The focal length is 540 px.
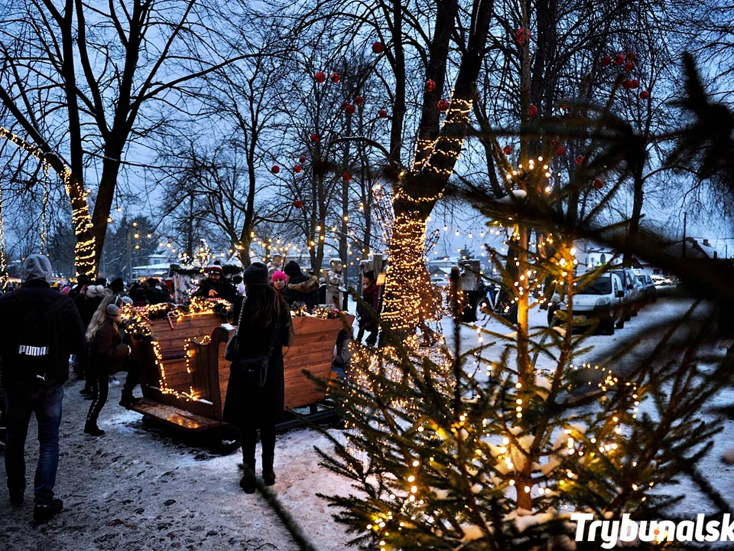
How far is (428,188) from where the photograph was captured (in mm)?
1052

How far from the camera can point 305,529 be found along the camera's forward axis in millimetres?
4386

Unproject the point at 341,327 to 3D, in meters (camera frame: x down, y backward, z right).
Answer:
(0.75, -7.74, -0.37)

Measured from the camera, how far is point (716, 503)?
1139 millimetres

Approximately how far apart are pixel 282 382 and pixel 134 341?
3333 mm

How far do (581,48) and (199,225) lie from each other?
82.0 ft

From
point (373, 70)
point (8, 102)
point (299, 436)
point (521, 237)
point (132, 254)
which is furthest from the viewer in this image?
point (132, 254)

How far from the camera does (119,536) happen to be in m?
4.36

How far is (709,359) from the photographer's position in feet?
2.89

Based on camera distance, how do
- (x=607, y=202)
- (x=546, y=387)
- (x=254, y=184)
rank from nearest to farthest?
(x=607, y=202) < (x=546, y=387) < (x=254, y=184)

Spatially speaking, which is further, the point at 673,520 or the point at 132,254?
the point at 132,254

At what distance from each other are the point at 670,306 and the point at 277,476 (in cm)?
545

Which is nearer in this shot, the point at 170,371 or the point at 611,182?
the point at 611,182

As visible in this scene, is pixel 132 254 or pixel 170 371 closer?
pixel 170 371

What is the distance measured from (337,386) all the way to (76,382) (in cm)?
1013

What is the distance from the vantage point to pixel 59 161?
13053 millimetres

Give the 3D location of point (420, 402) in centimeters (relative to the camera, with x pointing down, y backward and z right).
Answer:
(46, -197, 19)

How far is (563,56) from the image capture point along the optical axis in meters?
8.03

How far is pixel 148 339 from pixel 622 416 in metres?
6.76

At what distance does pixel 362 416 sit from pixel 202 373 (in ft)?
16.9

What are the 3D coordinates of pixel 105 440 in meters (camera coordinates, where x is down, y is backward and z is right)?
(2.13, -6.88, -3.38)

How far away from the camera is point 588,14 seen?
25.4 ft

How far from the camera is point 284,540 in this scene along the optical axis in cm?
432
